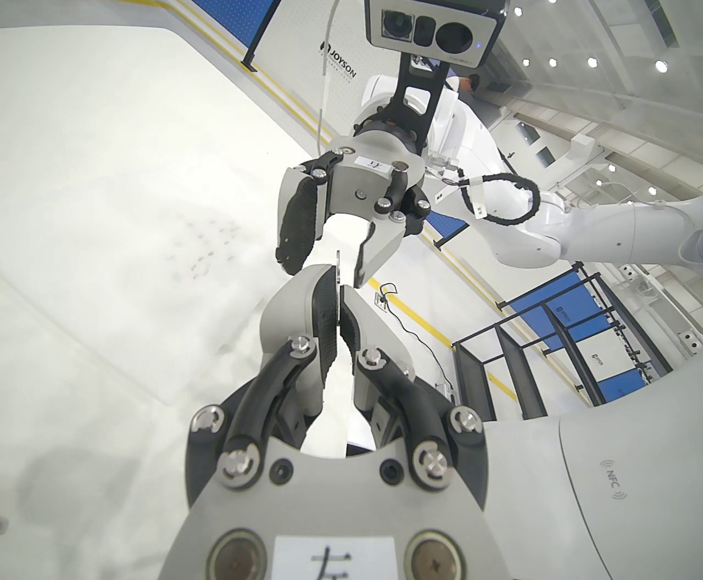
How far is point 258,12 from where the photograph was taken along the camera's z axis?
2.160 m

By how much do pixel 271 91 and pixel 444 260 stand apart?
2839 millimetres

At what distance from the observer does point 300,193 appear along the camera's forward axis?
15.5 cm

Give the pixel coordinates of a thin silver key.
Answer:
(338,277)

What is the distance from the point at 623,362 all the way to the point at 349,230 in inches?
259.47

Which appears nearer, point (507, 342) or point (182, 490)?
point (182, 490)

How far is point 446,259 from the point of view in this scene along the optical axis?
3.650 metres

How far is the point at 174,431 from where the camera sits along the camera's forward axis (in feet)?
0.637

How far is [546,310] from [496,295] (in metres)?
2.590

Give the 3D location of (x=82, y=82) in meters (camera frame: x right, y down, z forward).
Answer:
(-0.315, -0.252, 0.282)

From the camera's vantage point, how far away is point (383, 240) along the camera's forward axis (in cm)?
15.6

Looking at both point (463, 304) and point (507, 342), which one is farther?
point (463, 304)

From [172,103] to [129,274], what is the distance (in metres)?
0.318

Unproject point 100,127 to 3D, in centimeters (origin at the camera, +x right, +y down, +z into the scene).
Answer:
(-27.2, -18.4, 27.3)

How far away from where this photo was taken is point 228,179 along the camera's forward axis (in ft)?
1.243

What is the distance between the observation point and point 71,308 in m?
0.184

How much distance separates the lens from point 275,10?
2135 millimetres

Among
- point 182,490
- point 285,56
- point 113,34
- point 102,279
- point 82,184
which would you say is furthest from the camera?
point 285,56
